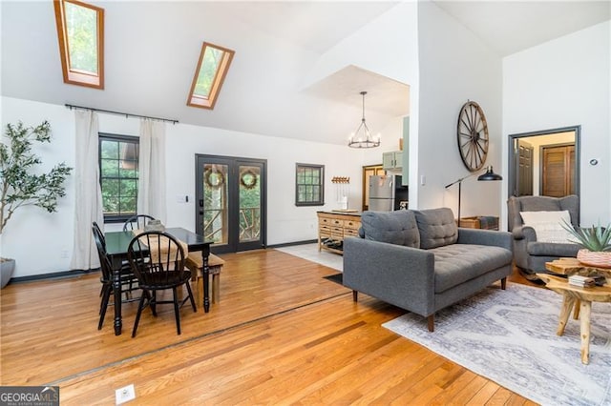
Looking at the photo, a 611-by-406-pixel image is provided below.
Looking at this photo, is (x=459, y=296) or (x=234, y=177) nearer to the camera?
(x=459, y=296)

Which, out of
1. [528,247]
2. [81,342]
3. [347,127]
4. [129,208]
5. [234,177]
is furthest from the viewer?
[347,127]

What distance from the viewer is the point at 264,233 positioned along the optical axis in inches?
246

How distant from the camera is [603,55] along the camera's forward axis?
4.46 metres

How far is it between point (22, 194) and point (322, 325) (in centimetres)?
418

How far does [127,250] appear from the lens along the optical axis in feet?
8.18

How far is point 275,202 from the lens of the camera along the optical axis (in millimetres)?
6418

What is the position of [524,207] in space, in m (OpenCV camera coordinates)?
(3.41, 0.07, 4.47)

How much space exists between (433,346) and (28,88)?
18.4ft

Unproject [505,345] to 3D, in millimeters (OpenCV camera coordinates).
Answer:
(1598, 1140, 2297)

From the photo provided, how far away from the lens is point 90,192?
167 inches

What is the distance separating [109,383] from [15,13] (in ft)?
13.3

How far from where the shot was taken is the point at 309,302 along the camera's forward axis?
3203mm

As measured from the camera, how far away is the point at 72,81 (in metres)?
3.95

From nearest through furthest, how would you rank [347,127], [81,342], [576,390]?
[576,390] < [81,342] < [347,127]

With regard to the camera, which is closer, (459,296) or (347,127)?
(459,296)

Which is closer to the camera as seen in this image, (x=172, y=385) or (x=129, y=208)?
(x=172, y=385)

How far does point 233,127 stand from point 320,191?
2650 mm

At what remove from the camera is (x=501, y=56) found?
18.2ft

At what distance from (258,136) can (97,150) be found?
284cm

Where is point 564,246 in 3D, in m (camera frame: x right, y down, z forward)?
(3.26, 0.55, 3.61)

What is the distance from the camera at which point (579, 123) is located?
472 centimetres

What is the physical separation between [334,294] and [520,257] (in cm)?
274
